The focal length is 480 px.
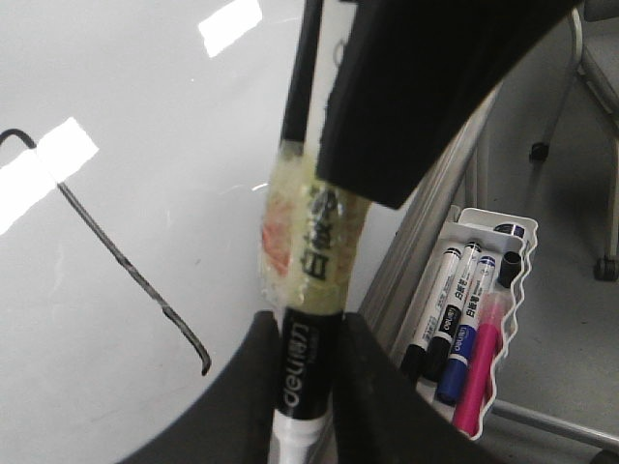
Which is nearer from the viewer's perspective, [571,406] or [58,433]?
[58,433]

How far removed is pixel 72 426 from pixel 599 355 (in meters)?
1.55

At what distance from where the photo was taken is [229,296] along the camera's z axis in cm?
18.9

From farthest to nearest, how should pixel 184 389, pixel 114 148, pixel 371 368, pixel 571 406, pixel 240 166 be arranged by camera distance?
pixel 571 406
pixel 240 166
pixel 114 148
pixel 184 389
pixel 371 368

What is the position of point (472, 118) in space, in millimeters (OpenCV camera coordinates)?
(111, -65, 329)

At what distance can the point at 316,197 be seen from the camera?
0.09 m

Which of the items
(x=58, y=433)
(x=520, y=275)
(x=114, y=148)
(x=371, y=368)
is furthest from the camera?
(x=520, y=275)

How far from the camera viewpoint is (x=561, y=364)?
136.2cm

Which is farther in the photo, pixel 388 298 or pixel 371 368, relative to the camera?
pixel 388 298

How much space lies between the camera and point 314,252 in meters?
0.10

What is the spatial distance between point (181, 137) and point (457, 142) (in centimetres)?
18.0

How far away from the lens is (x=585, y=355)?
4.510 feet

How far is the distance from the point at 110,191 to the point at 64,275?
37mm

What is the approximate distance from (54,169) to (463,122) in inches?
5.95

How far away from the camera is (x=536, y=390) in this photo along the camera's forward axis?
1318 mm

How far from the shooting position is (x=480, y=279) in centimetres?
45.5

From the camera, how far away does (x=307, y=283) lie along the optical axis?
0.10 meters

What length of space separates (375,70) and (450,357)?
35.5 centimetres

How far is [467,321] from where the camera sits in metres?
0.42

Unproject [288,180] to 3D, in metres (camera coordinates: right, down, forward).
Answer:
(-0.005, -0.007, 0.102)

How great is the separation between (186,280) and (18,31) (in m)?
0.12

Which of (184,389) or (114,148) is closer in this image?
(184,389)

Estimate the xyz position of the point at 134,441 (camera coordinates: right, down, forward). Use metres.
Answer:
(-0.056, 0.073, 0.154)
